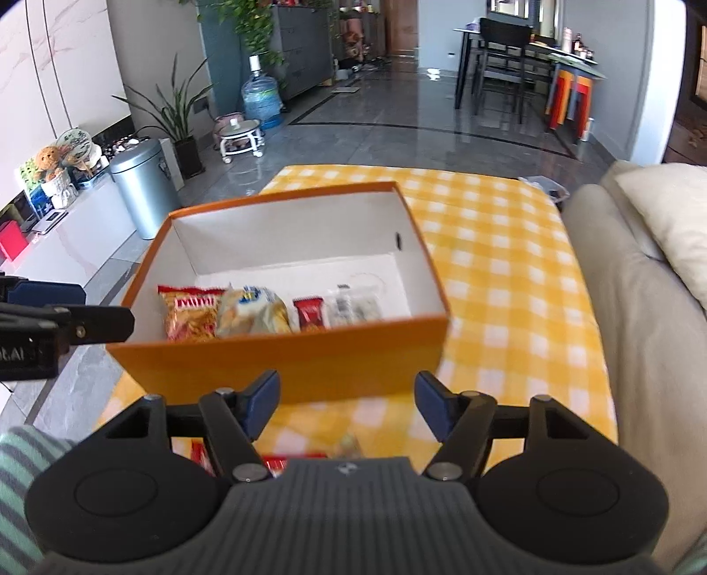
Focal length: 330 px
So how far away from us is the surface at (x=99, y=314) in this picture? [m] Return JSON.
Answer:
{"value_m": 0.122}
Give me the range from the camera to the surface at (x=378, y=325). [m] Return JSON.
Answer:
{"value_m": 0.230}
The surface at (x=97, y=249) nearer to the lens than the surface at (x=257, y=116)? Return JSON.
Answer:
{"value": true}
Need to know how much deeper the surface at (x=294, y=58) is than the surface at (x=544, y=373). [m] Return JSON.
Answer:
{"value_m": 1.888}
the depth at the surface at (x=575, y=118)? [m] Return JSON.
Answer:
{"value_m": 1.827}
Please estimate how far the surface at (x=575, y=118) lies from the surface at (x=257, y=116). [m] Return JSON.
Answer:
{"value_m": 2.404}
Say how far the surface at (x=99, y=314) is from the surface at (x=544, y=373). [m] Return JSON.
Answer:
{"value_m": 0.386}
